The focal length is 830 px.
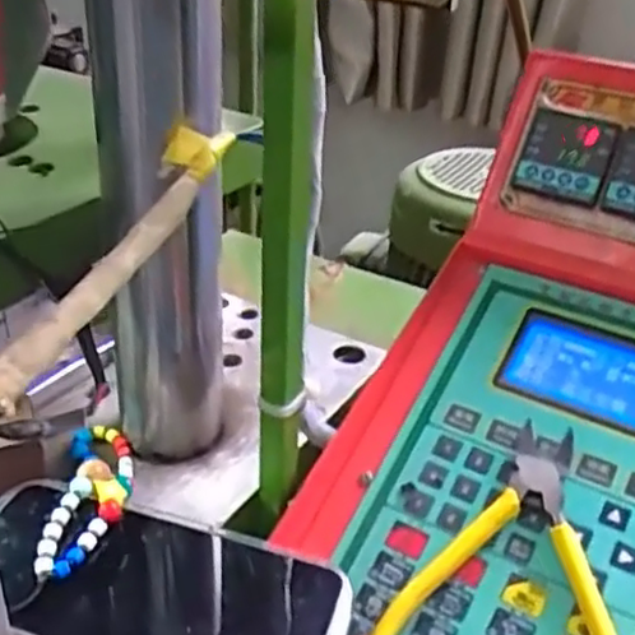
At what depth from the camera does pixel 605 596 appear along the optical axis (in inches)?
14.49

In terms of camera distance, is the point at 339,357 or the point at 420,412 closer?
the point at 420,412

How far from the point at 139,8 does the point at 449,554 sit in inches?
10.75

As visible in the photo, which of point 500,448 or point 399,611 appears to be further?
point 500,448

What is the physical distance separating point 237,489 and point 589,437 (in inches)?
6.92

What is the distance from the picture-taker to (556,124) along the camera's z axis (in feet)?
1.554

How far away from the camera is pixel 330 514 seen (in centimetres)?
41.3

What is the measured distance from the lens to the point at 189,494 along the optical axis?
1.339 ft

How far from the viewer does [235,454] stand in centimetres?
43.1

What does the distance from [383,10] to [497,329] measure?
113.5 cm

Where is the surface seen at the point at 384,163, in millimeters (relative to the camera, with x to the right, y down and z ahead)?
(143, -329, 1766)

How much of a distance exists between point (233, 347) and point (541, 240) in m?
0.196

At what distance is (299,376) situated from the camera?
0.379m

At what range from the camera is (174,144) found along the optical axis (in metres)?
0.331

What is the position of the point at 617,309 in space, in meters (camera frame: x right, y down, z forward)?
(0.163, -0.005, 0.451)

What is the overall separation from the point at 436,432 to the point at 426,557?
2.61 inches

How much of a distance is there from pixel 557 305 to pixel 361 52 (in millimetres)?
1224

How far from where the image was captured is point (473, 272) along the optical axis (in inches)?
19.21

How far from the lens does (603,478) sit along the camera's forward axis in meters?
0.397

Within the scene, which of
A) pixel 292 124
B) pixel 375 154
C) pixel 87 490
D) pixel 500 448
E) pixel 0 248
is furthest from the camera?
pixel 375 154

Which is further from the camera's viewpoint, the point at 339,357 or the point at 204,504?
the point at 339,357

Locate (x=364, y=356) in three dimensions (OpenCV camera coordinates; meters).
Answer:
(0.029, 0.024, 0.518)

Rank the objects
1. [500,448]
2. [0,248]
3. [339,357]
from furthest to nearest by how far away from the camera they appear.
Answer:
1. [339,357]
2. [500,448]
3. [0,248]
